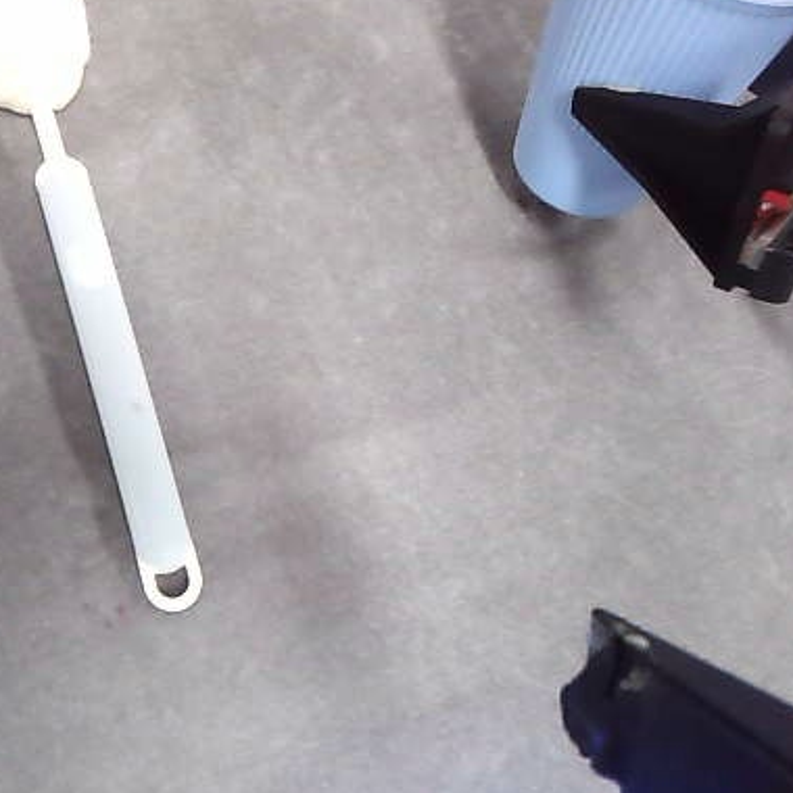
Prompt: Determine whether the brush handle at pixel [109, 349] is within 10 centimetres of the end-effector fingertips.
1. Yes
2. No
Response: 2

